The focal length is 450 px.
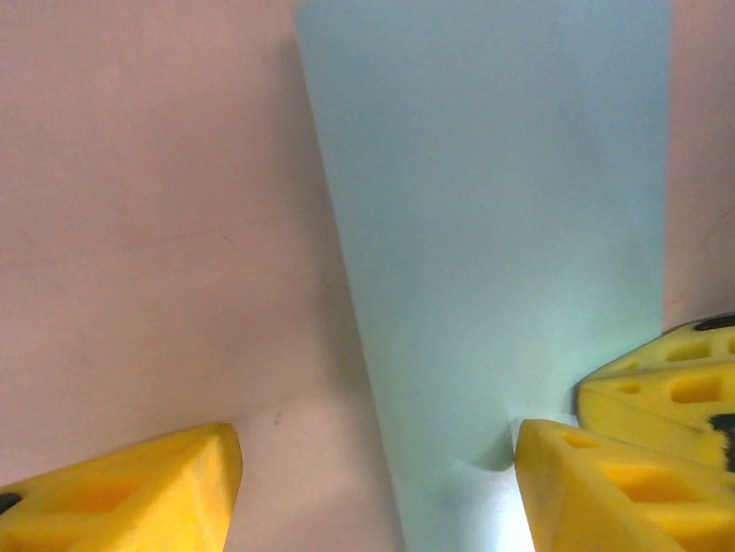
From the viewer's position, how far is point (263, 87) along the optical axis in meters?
0.084

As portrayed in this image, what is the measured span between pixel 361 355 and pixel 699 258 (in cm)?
10.1

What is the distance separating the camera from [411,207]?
9.8 centimetres

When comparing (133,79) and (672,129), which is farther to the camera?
(672,129)

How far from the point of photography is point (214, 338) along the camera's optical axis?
0.308 ft

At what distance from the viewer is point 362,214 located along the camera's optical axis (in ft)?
0.314

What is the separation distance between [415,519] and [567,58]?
121 millimetres

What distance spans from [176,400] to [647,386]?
0.361 ft

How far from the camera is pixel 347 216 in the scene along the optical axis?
95 mm

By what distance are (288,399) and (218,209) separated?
4.5 cm

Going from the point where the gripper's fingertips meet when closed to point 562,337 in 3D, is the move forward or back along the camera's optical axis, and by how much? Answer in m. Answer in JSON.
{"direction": "forward", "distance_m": 0.026}

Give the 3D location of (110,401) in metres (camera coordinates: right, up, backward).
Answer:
(-0.053, -0.026, -0.091)

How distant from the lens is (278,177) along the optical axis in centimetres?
8.9

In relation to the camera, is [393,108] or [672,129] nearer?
[393,108]

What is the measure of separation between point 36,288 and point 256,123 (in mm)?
51

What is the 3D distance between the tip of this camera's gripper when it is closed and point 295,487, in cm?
3.0

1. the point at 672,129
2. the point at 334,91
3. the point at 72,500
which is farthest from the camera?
the point at 672,129

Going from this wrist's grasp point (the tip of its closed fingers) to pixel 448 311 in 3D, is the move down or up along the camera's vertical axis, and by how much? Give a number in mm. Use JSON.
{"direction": "up", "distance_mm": 26}

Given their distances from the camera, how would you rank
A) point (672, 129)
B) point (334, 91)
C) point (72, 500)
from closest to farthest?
point (72, 500) → point (334, 91) → point (672, 129)

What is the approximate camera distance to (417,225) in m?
0.100

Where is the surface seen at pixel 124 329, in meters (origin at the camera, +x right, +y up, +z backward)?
(-0.048, -0.011, -0.089)

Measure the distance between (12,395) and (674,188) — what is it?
0.159 m

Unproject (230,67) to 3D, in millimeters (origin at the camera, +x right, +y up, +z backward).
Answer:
(-25, 38, -82)

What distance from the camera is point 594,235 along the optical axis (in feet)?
0.375

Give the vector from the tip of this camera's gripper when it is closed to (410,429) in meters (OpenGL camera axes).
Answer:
(0.009, -0.004, -0.021)

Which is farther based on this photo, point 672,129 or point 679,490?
point 672,129

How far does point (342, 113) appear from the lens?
89 millimetres
